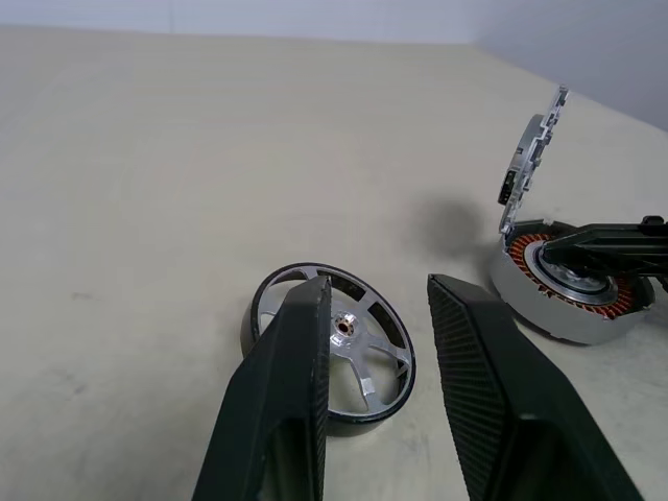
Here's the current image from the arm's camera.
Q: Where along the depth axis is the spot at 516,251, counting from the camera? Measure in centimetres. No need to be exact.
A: 26
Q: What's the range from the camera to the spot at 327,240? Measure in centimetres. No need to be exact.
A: 27
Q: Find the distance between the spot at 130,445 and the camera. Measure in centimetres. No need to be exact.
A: 16
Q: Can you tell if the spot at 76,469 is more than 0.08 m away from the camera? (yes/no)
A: yes
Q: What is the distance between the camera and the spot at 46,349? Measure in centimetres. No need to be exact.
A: 18
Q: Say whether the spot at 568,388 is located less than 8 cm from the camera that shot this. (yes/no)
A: yes
